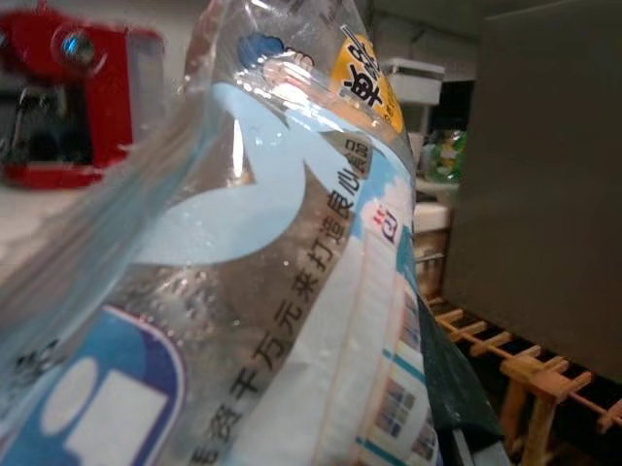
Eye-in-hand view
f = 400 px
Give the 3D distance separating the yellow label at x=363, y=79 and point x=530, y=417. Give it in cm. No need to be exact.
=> About 57cm apart.
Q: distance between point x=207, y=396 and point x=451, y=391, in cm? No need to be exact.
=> It's about 4cm.
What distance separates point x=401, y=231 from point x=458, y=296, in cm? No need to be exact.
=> It's about 65cm.
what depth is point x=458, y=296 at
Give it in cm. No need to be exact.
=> About 67cm from the camera.
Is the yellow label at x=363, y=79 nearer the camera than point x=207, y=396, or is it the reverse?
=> Point x=207, y=396, by the look of it.
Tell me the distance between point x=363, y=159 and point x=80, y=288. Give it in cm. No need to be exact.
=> That's roughly 5cm.
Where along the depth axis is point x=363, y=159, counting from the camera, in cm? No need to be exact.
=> Somewhere near 7cm.
